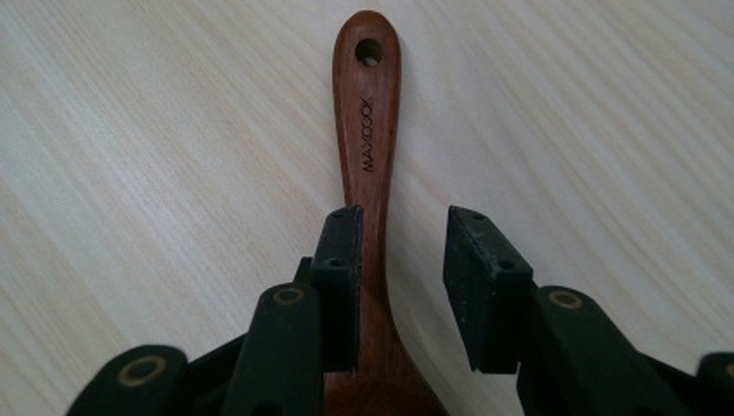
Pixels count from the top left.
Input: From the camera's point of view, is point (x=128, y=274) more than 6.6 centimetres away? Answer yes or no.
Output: yes
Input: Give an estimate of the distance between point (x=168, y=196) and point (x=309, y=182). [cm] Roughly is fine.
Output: Approximately 5 centimetres.
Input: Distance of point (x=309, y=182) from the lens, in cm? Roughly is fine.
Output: Approximately 14 centimetres.
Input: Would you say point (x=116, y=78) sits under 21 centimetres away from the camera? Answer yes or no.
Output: yes
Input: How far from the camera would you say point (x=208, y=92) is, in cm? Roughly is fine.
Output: 14 centimetres or so.
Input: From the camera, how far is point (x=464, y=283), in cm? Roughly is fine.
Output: Point (x=464, y=283) sits about 9 centimetres away.
